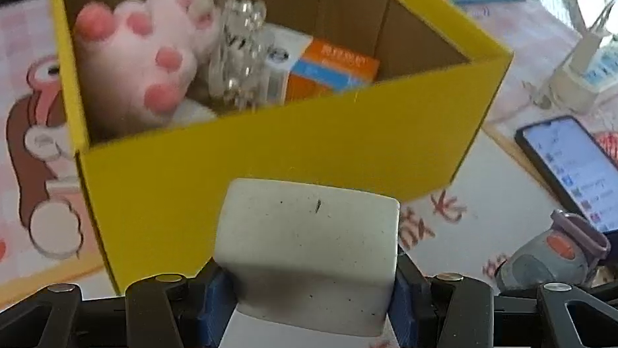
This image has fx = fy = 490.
Q: If I put my fingers on the left side of the white block near (312, 256), from the camera's view, are they between the white block near (312, 256) and the pink plush paw near (147, 51)?
A: yes
Q: Suppose a leash fixed at the camera lets a toy go as far as the pink plush paw near (147, 51) at most. Could the toy get to the white block near (312, 256)?
A: yes
Q: If a gripper meant to grasp the rightmost of the white block near (312, 256) or the pink plush paw near (147, 51) in the image slipped onto the other one, which did it end up grasping?
A: the pink plush paw
Q: Pulled directly away from the camera, would the pink plush paw near (147, 51) lead the way ahead of the white block near (312, 256)?
A: yes
